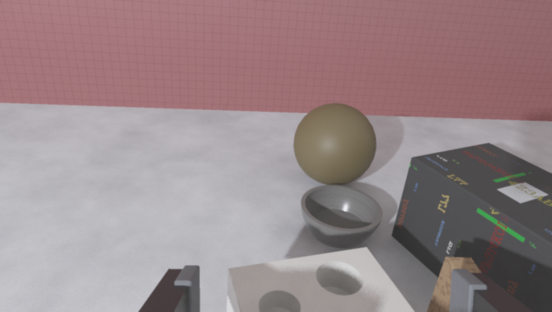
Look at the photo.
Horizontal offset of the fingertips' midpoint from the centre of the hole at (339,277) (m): 0.02
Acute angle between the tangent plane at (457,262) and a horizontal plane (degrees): 0
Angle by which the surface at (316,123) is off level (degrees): 48
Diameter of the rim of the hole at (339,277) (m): 0.02
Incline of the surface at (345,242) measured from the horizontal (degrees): 66
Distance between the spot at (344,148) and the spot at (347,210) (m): 0.05
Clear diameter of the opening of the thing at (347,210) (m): 0.05
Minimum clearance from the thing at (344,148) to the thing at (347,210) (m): 0.01
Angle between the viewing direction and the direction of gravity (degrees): 63
